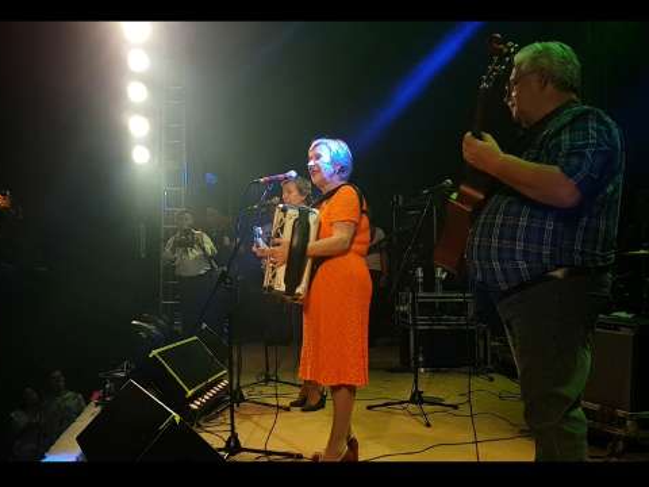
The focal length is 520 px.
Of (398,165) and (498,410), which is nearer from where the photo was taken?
(498,410)

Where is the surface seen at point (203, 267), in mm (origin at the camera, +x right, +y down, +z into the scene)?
(-1551, 303, 6652)

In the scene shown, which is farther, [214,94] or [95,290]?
[214,94]

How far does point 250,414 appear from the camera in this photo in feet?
14.4

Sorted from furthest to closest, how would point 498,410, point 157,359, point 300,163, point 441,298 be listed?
1. point 300,163
2. point 441,298
3. point 498,410
4. point 157,359

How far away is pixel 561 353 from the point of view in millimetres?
1731

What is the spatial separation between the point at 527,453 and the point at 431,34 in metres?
5.72

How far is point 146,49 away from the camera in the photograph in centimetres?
684

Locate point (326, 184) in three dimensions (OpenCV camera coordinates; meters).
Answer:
(0.01, -0.33, 2.94)

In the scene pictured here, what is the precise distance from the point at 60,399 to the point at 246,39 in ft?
18.2

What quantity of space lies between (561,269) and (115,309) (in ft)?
23.0

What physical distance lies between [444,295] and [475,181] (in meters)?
4.65

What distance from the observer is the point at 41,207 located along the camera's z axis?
8.27m

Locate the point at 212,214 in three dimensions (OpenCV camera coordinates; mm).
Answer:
(-1893, -493, 8816)

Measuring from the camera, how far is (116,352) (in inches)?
282

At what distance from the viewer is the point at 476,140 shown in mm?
1894

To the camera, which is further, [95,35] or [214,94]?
[214,94]

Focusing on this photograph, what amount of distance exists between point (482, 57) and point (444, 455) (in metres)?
6.19

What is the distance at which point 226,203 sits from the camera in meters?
11.4

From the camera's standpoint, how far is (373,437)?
3771 millimetres

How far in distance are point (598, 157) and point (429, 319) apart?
4802mm

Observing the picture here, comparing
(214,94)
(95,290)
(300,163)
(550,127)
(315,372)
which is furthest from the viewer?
(300,163)

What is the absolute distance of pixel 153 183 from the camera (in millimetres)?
7213
